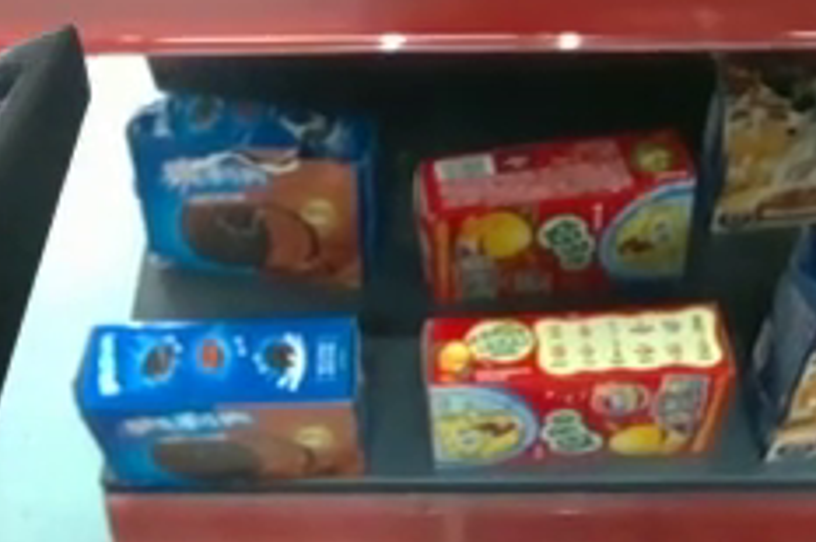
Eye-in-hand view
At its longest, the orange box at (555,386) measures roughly 15 cm.
